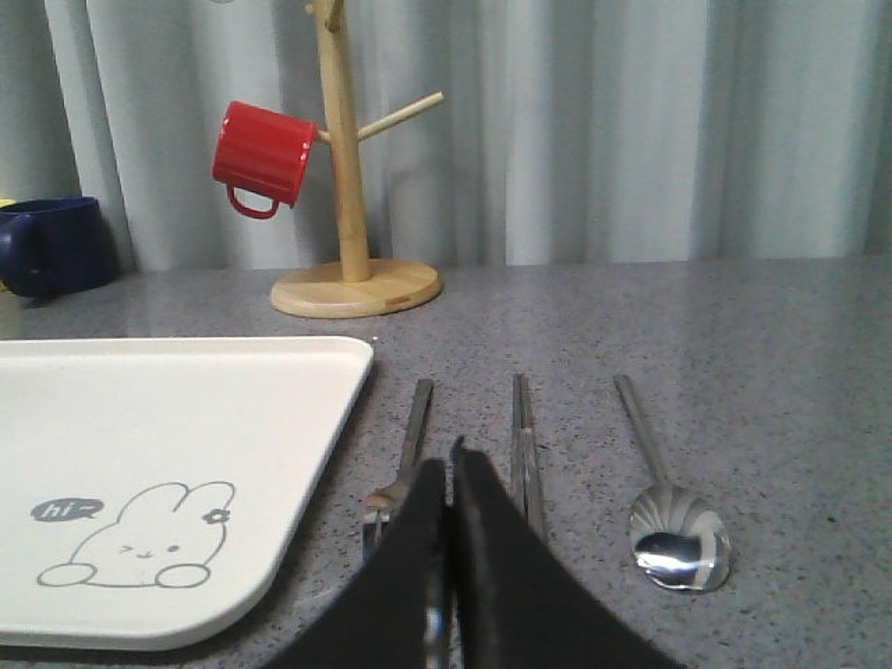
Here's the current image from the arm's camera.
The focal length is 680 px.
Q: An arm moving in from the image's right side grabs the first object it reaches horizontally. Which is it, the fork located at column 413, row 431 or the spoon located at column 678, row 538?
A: The spoon
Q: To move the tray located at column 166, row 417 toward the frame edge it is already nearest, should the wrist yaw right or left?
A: Right
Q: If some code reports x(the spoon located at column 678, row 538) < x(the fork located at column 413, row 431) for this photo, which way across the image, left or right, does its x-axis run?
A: Left
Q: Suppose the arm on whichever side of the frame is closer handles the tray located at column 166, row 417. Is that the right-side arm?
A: No
